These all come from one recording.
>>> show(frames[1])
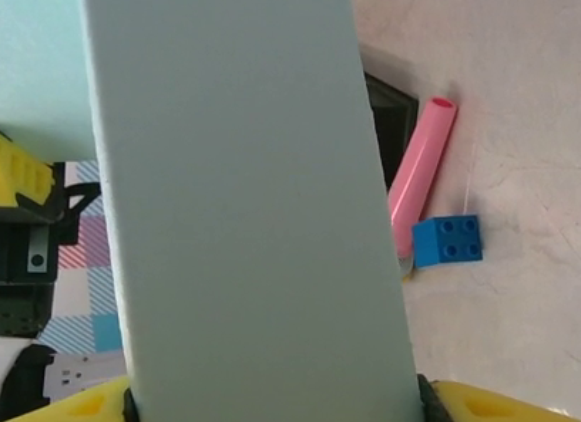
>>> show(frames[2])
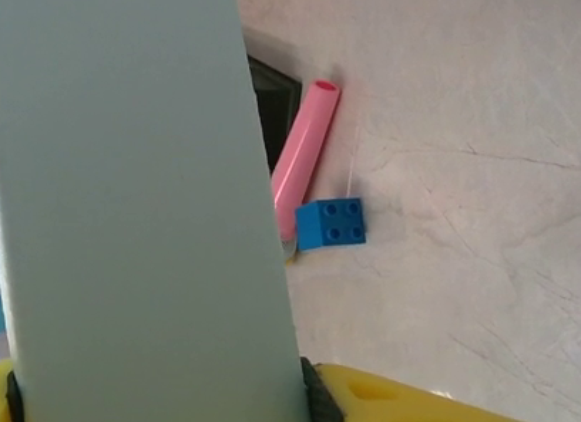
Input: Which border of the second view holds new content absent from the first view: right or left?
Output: right
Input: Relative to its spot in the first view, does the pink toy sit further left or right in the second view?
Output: left
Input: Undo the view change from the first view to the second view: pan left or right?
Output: left
